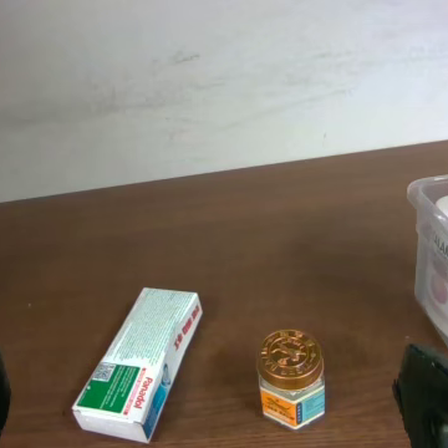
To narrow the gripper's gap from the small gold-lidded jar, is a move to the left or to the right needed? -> Right
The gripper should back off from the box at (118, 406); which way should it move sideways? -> Right
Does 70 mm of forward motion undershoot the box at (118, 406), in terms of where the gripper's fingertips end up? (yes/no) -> Yes
